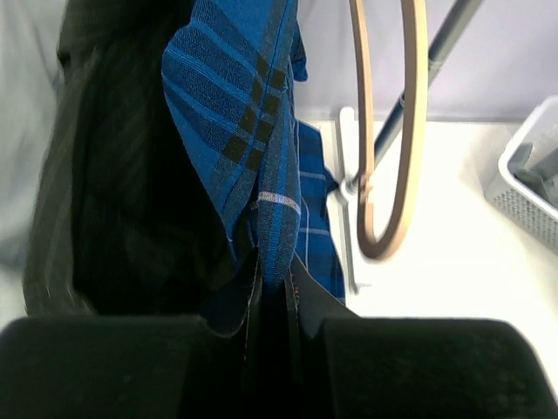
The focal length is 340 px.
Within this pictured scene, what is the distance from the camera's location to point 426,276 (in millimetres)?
575

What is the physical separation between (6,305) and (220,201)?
0.661 ft

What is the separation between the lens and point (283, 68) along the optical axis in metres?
0.120

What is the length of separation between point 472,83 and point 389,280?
1.390 ft

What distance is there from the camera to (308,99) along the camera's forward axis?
0.666 metres

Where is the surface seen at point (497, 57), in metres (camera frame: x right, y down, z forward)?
(0.388, -0.278, 0.601)

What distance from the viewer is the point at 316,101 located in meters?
0.673

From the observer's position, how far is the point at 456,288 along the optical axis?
572 millimetres

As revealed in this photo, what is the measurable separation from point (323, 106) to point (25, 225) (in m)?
0.570

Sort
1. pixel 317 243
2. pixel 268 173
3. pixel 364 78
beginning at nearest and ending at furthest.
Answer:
pixel 268 173 → pixel 364 78 → pixel 317 243

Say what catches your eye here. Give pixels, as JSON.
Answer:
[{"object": "black pinstriped shirt", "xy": [123, 193]}]

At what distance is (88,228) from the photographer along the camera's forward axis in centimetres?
17.2

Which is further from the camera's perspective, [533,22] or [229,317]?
[533,22]

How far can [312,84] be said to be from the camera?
0.628 meters

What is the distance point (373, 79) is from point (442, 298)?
41.4cm

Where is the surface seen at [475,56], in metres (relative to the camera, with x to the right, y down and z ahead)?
(0.346, -0.276, 0.595)

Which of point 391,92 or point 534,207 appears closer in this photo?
point 534,207

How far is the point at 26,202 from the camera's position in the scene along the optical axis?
0.776 feet
